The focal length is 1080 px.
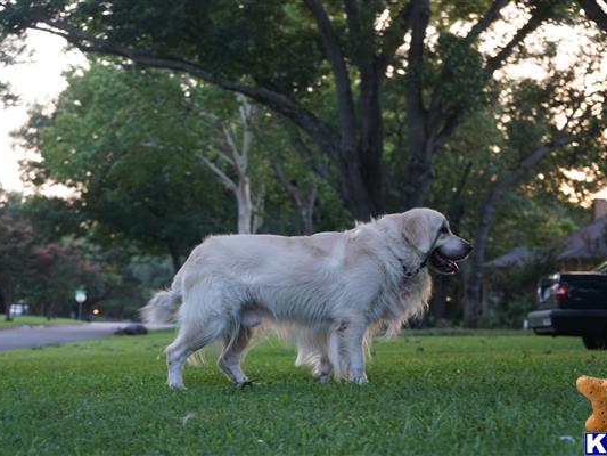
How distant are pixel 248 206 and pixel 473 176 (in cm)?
1106

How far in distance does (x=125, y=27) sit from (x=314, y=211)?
1278 inches

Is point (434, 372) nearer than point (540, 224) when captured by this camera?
Yes

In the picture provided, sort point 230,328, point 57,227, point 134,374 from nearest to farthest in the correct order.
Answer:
point 230,328 < point 134,374 < point 57,227

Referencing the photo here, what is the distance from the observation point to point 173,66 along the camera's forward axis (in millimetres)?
21502

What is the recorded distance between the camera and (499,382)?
29.2 feet

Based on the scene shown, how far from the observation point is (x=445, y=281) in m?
49.3

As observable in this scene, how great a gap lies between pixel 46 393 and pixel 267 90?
46.4ft

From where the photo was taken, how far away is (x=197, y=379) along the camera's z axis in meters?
10.5

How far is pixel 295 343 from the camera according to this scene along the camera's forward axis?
31.8 ft

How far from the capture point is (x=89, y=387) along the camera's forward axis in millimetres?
9525

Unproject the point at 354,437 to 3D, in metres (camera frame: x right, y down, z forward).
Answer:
(0.27, 1.11, 5.75)

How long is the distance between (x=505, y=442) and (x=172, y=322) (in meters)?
4.89

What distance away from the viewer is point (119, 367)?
1333cm

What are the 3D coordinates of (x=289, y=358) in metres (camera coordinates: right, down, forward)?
(-0.20, 1.87, 15.58)

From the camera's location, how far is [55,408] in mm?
7569

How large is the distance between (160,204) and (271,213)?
567 centimetres

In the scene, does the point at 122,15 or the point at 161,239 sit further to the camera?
the point at 161,239

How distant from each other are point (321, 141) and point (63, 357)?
7.07 metres

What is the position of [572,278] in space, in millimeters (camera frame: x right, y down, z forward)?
(4372, 824, 17679)

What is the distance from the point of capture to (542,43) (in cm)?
2386

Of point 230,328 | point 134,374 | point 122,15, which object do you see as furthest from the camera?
point 122,15

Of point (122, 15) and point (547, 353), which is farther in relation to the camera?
point (122, 15)
